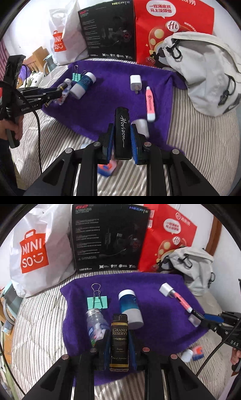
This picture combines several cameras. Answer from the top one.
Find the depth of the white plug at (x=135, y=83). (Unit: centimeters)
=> About 20.5cm.
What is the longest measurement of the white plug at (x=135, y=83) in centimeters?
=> About 4.6cm.
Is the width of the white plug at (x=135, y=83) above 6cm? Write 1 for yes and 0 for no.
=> 0
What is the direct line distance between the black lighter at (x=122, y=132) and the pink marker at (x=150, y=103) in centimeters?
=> About 10.3cm.
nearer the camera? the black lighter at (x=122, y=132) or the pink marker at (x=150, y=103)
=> The black lighter.
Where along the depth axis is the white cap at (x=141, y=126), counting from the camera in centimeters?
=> About 14.5cm.
